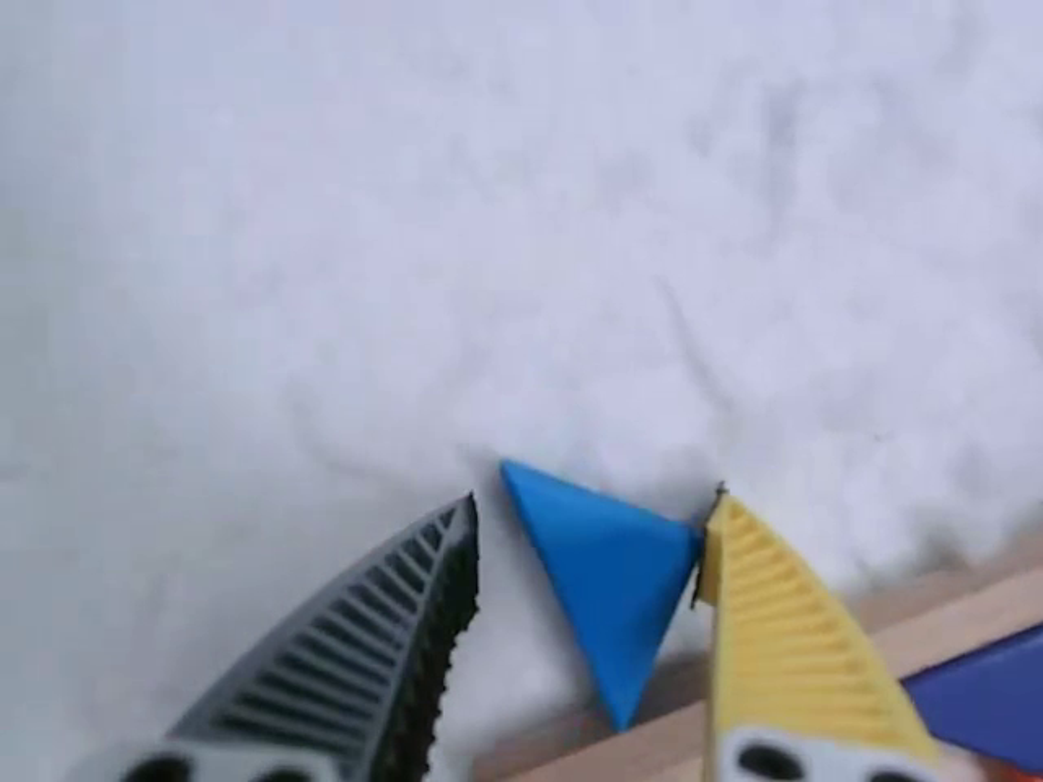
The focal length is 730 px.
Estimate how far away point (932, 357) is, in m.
0.115
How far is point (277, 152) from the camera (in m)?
0.111
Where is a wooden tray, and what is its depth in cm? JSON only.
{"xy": [980, 608], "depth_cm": 11.4}
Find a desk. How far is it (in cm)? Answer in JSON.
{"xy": [491, 245], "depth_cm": 11.3}
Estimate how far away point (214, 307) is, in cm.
11.6
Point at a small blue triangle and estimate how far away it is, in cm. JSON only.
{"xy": [608, 569], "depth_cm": 11.1}
